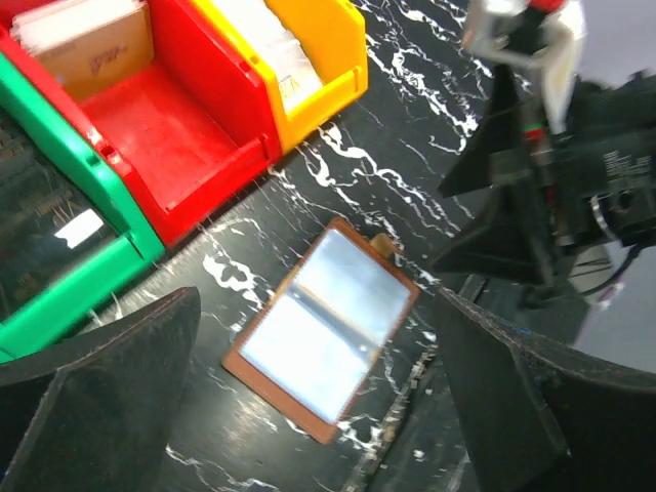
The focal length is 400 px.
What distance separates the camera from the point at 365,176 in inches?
15.52

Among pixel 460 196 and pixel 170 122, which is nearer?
pixel 170 122

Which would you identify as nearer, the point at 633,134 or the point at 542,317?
the point at 633,134

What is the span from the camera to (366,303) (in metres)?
0.345

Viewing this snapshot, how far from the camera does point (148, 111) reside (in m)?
0.325

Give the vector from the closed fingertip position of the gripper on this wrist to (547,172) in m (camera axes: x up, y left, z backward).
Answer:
(0.059, -0.124, -0.065)

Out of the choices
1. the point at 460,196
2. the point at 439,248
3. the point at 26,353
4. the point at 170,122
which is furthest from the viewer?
the point at 460,196

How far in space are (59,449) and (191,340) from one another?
7.2 cm

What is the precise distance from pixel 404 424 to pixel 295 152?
262 millimetres

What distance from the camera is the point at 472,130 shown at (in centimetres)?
46.9

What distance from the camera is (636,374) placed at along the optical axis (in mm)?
73

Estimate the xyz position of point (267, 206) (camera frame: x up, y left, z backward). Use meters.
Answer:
(0.037, 0.046, -0.347)

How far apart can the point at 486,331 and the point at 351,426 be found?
0.256 meters

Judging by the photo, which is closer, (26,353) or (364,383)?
(26,353)

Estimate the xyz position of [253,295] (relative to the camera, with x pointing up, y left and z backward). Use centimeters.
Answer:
(-3.7, 5.4, -32.4)

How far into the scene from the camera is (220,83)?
1.003ft

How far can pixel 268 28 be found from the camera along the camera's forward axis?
1.216 feet

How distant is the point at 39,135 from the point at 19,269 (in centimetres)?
8.6

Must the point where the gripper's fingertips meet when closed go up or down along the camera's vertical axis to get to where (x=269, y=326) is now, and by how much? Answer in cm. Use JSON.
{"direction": "down", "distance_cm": 4.1}

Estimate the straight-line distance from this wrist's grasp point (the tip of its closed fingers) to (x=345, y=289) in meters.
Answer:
0.193

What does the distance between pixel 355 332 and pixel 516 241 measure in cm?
15.0

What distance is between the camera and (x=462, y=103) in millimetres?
475

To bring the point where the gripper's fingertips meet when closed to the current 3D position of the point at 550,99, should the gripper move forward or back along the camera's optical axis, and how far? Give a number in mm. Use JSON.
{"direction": "forward", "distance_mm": 51}

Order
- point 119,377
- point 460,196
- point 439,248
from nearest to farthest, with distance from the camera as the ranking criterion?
point 119,377 → point 439,248 → point 460,196

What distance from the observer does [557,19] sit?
0.173 meters

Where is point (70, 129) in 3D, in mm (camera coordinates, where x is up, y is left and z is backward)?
(68, 143, -227)

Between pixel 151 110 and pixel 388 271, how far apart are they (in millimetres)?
243
